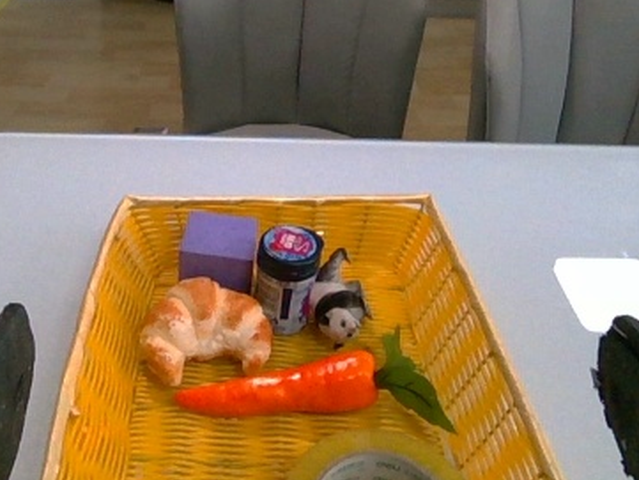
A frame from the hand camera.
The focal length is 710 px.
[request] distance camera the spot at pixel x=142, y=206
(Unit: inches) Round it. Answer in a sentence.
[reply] Looking through the camera, the spot at pixel x=142, y=206 is about 23 inches away.
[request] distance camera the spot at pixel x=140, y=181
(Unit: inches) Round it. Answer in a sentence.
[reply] Looking through the camera, the spot at pixel x=140, y=181 is about 30 inches away.
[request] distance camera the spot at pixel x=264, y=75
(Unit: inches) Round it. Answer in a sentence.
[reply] Looking through the camera, the spot at pixel x=264, y=75 is about 52 inches away.
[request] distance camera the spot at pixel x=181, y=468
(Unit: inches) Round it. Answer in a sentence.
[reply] Looking through the camera, the spot at pixel x=181, y=468 is about 18 inches away.
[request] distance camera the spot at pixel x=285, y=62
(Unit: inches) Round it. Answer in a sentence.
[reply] Looking through the camera, the spot at pixel x=285, y=62 is about 52 inches away.
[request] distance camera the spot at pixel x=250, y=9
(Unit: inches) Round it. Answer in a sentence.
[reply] Looking through the camera, the spot at pixel x=250, y=9 is about 49 inches away.
